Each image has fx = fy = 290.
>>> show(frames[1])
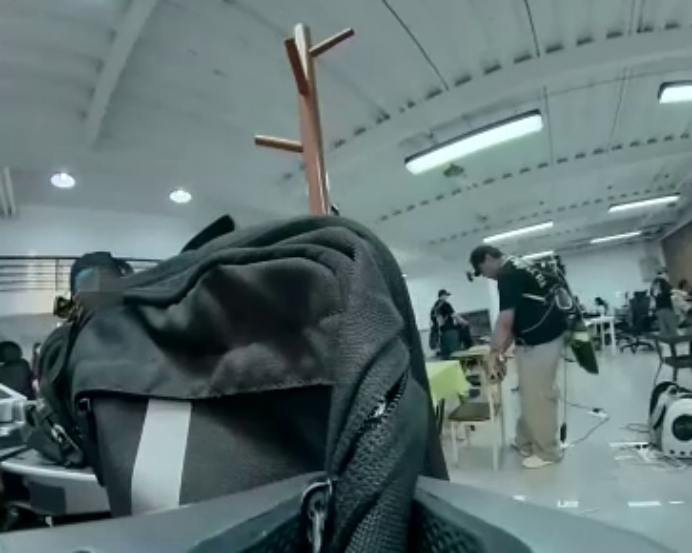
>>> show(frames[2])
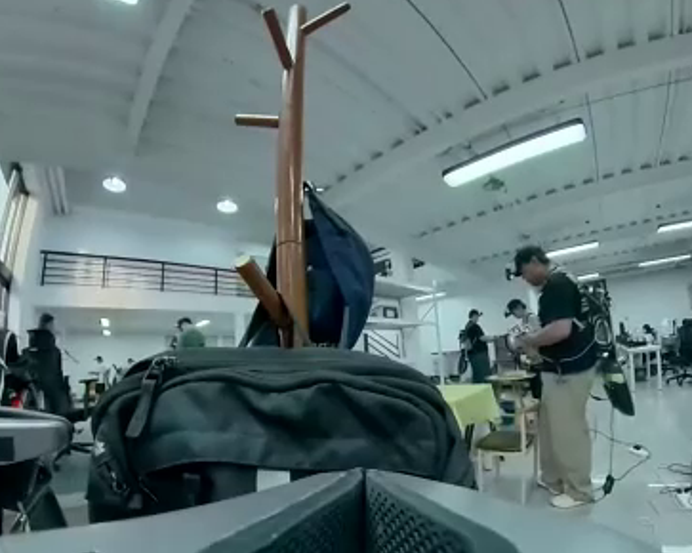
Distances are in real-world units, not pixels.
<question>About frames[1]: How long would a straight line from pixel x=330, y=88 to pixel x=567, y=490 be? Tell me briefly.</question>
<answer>Straight-line distance, pixel x=330, y=88 to pixel x=567, y=490: 3.29 meters.</answer>
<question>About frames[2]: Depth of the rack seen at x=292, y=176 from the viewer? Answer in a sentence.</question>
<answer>The z-distance from the camera to the rack seen at x=292, y=176 is 0.37 meters.</answer>
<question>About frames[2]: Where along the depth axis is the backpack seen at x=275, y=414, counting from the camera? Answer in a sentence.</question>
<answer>The camera sees the backpack seen at x=275, y=414 at a depth of 0.18 meters.</answer>
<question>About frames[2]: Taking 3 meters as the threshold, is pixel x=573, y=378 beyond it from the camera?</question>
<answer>No.</answer>
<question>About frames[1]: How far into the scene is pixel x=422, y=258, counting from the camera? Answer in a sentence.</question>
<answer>Pixel x=422, y=258 appears at a camera distance of 5.92 meters.</answer>
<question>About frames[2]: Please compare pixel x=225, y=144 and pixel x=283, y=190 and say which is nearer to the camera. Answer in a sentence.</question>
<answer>Of pixel x=225, y=144 and pixel x=283, y=190, the shallower in depth is pixel x=283, y=190.</answer>
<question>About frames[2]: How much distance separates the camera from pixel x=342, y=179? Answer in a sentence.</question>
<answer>The scene depth at pixel x=342, y=179 is 3.21 meters.</answer>
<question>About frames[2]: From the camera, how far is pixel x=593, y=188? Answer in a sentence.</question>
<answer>Along the camera's viewing axis, pixel x=593, y=188 is 3.01 meters out.</answer>
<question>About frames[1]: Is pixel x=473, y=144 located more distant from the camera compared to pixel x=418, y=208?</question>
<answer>No.</answer>
